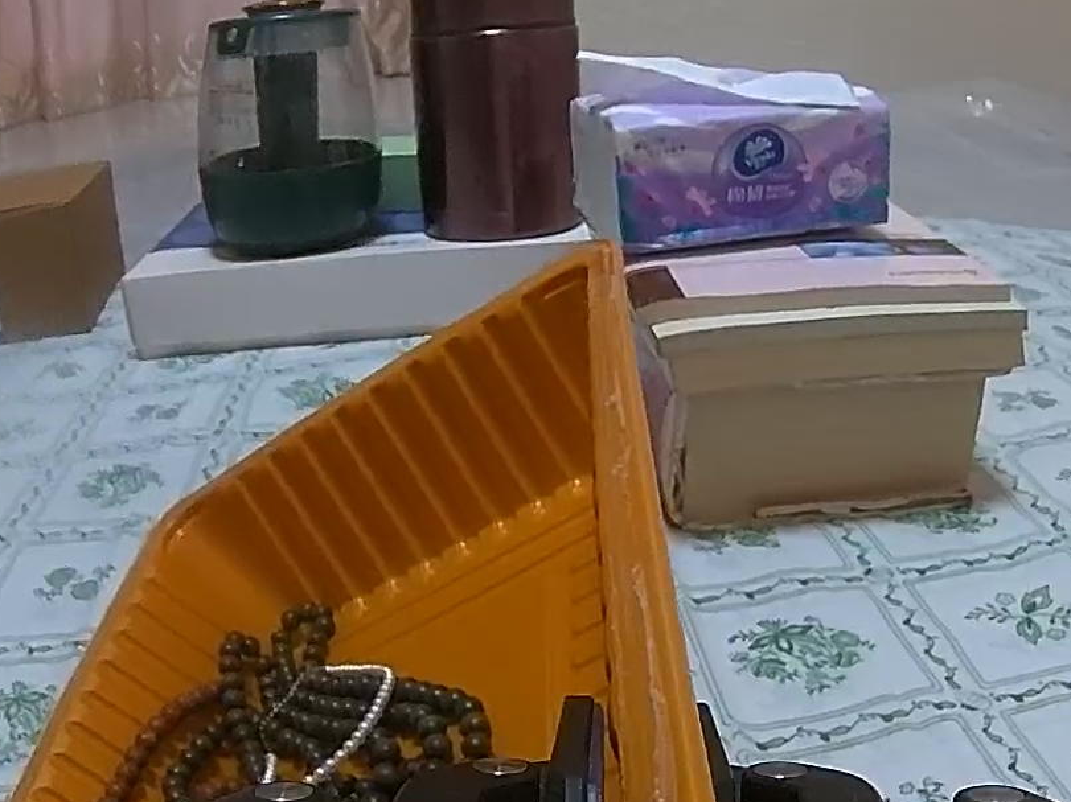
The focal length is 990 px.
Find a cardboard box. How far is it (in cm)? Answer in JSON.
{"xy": [816, 375], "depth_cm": 40.1}
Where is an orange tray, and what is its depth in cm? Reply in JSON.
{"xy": [471, 506], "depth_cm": 34.0}
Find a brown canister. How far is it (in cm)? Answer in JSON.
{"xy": [492, 17], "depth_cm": 56.1}
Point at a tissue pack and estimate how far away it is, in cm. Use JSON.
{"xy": [690, 155], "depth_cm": 41.2}
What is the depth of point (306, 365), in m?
0.573
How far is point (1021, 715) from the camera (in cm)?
32.1
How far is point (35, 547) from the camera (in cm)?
40.0
